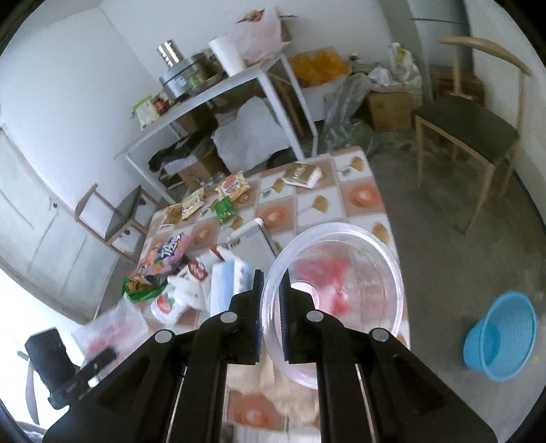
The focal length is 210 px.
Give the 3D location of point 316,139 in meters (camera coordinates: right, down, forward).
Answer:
(0.305, -0.568, 1.383)

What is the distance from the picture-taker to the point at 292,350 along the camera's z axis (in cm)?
6.1

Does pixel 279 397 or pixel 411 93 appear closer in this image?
pixel 279 397

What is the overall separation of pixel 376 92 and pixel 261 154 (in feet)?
3.040

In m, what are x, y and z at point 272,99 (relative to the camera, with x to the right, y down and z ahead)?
(-0.002, -0.502, 0.775)

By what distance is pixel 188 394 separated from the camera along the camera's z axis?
36 mm

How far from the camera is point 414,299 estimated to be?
60.4 cm

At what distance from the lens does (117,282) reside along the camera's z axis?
154.2 centimetres

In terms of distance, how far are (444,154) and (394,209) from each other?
0.541 metres

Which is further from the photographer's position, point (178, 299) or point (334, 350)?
point (178, 299)

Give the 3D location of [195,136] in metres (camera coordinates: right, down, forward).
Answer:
(-0.554, -0.617, 1.378)

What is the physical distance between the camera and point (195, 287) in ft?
1.213

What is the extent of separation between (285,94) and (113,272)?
89.64 inches

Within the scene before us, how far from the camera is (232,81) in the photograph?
0.706 meters

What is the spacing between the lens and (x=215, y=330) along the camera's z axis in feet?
0.211

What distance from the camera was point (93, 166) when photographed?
1273 millimetres

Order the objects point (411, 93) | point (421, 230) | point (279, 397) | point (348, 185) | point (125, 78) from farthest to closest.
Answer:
point (125, 78), point (411, 93), point (421, 230), point (348, 185), point (279, 397)

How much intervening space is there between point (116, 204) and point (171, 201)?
1.743 ft

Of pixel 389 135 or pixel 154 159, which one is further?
pixel 154 159

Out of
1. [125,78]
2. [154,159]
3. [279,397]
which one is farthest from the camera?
[125,78]

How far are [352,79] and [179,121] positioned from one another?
59.48 inches

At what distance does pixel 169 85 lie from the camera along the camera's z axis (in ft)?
2.820

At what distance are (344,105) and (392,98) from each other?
0.333 metres
